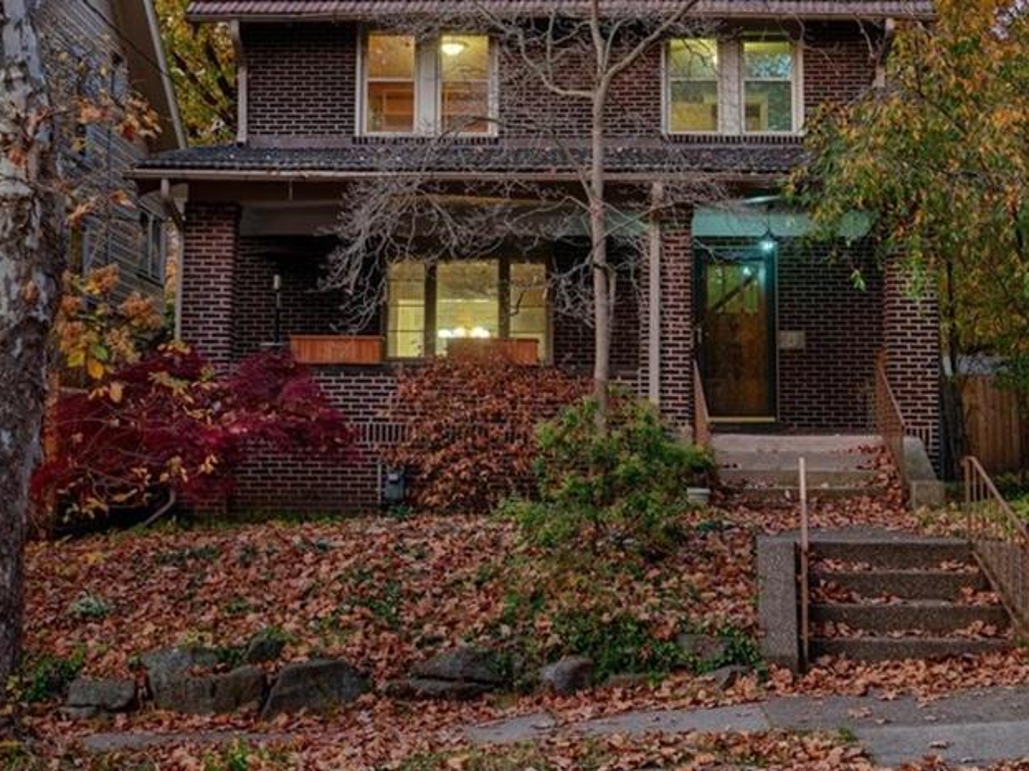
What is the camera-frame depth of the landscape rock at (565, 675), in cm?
1115.6
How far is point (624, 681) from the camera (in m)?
11.148
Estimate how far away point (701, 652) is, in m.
11.367
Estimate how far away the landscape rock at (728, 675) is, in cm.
1102.3
